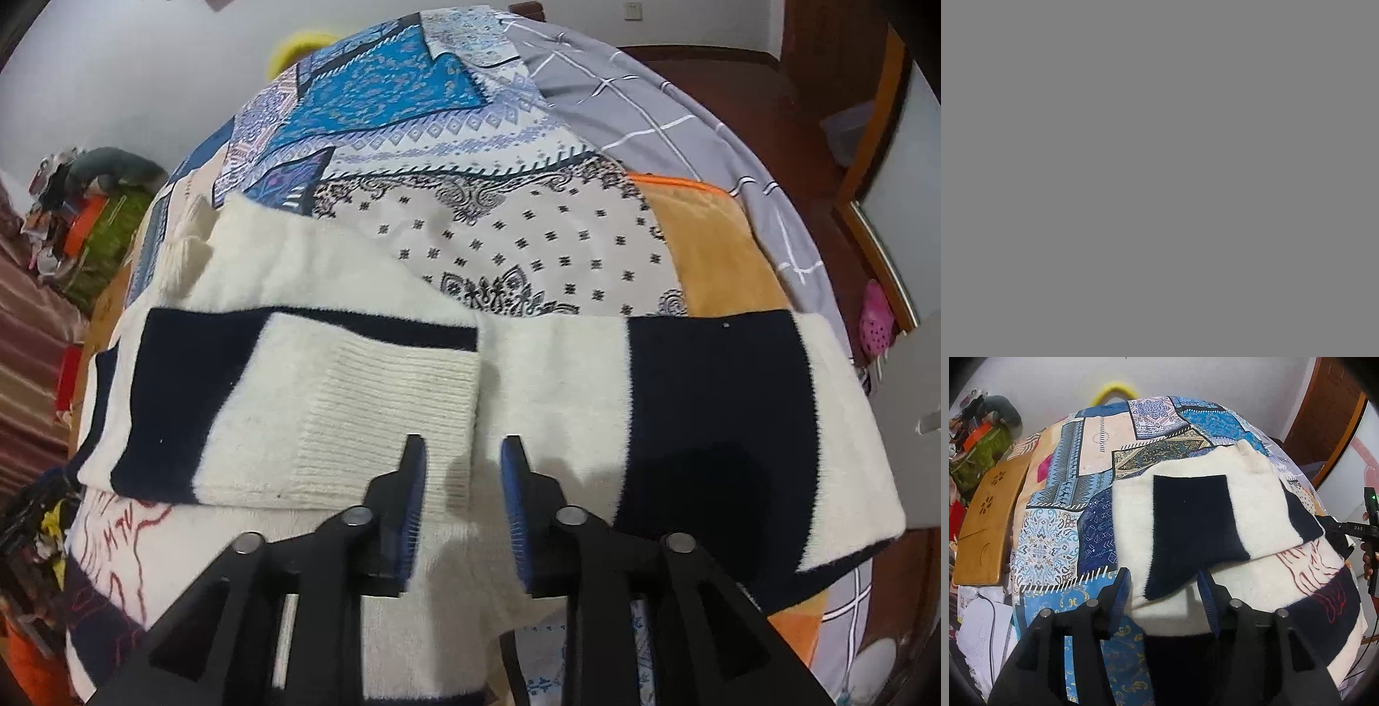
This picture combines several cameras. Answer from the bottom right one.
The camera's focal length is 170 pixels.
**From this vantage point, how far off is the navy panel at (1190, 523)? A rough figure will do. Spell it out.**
One hundred eighty-eight millimetres.

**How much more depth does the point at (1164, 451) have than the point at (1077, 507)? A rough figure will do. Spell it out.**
Ninety millimetres.

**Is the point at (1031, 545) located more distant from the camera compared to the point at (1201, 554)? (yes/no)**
Yes.

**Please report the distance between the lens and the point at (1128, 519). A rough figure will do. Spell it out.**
One hundred eighty-six millimetres.

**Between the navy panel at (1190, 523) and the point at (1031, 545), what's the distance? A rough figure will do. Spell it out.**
Two hundred forty-eight millimetres.

